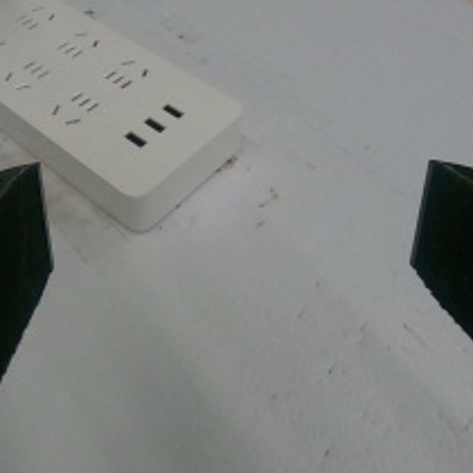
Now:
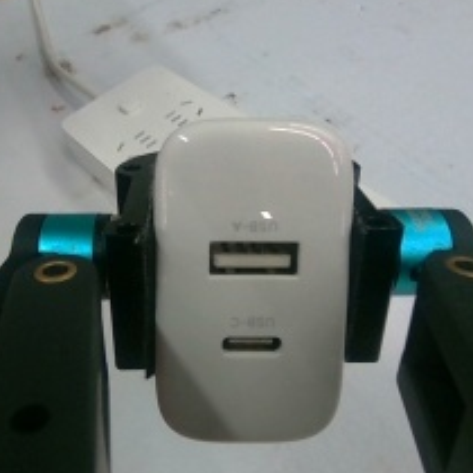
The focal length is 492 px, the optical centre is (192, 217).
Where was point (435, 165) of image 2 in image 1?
[273, 75]
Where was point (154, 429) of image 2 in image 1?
out of view
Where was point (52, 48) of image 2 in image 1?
out of view
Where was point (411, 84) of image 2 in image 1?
[258, 8]
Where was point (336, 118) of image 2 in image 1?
[189, 34]
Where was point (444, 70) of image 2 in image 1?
out of view
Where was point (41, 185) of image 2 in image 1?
out of view
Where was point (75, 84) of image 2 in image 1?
out of view
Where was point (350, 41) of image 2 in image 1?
out of view
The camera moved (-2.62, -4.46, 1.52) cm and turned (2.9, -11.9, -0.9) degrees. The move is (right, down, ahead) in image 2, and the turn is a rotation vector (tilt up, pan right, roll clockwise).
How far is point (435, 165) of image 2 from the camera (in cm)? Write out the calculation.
Same point in image 1: (273, 75)
Lens distortion: small
Corrected for the turn = (273, 75) rotated by (-2.9, 11.9, 0.9) degrees = (384, 96)
Parallax in y = 96 - 165 = -69 px
Pixels from centre = 96 - 217 = -121 px
Depth = (focal length × move down - pixels from centre × move ahead) / parallax = (492 × (-4.46) - (-121) × 1.52) / (-69) = (-2194.32 - (-183.92)) / (-69) = -2010.4 / (-69) = 29.1 cm
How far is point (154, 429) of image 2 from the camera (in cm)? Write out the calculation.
Same point in image 1: out of view, so can't triangulate
Depth by eye ≈ 22.2 cm
